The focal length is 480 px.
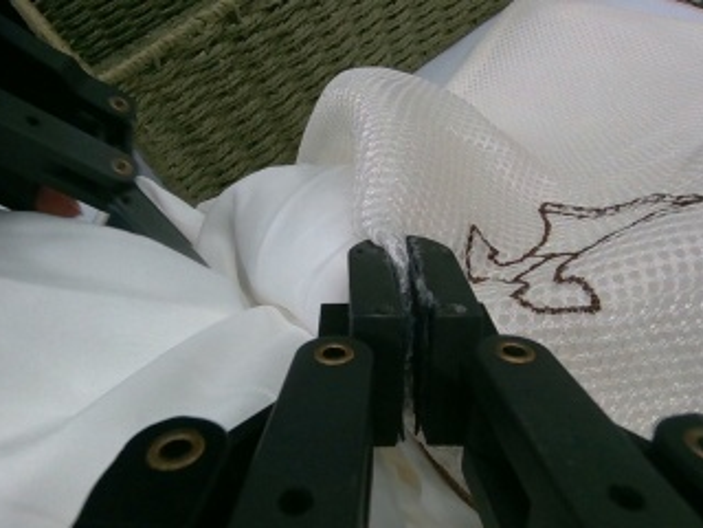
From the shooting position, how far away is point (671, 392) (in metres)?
0.141

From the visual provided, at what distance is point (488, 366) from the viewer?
6.9 cm

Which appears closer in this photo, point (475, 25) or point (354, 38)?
point (354, 38)

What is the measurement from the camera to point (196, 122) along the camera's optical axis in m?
0.269

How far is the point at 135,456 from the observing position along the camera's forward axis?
5.7 centimetres

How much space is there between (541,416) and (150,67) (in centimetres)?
24.4

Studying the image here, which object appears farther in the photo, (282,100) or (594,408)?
(282,100)

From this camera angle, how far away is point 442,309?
79mm

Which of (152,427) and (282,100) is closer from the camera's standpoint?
(152,427)

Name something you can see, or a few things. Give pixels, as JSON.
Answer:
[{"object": "white mesh bag", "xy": [605, 166]}]

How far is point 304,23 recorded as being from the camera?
0.901 feet

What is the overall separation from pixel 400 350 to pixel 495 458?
22mm

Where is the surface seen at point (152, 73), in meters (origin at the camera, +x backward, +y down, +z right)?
(-0.238, -0.094, -0.098)

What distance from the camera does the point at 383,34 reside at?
1.038 feet

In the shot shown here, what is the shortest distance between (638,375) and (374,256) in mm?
99

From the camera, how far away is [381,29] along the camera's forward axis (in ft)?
1.027

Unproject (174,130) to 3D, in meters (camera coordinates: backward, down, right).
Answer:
(-0.264, -0.073, -0.097)

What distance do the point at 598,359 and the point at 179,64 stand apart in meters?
0.231
